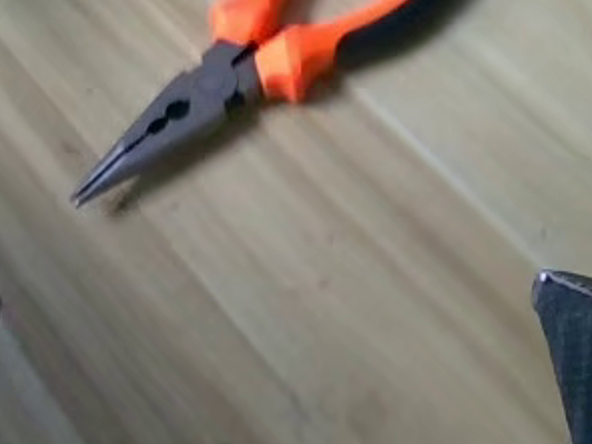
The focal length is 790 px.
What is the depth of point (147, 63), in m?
0.281
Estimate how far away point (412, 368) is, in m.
0.231
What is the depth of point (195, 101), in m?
0.259
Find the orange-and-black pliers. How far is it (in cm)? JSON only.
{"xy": [259, 59], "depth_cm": 26.0}
